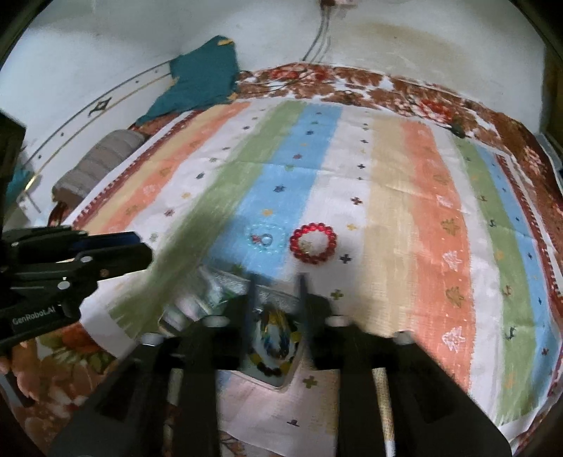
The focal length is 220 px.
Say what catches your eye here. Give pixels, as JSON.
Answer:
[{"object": "multicoloured bead bracelet", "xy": [276, 339]}, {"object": "red bead bracelet", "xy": [312, 243]}, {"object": "pale blue bead bracelet", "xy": [266, 239]}, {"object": "grey bolster", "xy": [95, 165]}]

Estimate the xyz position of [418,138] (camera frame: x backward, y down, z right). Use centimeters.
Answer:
(-48.8, -26.1, 39.2)

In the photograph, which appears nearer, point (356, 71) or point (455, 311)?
point (455, 311)

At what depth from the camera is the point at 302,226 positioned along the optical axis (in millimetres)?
339

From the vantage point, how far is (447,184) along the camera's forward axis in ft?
1.205

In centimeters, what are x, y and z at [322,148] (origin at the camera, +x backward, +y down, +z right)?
(-47.2, -18.8, 9.6)

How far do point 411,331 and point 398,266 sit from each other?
0.323 ft

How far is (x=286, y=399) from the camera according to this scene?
0.588ft

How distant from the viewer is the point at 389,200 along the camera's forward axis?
351 millimetres

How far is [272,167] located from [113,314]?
1.319 feet

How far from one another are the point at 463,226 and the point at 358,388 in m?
0.412

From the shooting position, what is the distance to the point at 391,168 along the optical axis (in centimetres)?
40.7

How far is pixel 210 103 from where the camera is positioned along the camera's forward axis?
749 mm

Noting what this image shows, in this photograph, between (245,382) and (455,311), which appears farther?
(455,311)

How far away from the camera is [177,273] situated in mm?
300

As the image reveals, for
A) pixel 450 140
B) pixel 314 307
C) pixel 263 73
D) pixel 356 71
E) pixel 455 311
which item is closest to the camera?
pixel 314 307

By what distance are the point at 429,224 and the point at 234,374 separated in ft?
1.230

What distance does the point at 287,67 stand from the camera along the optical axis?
830 mm
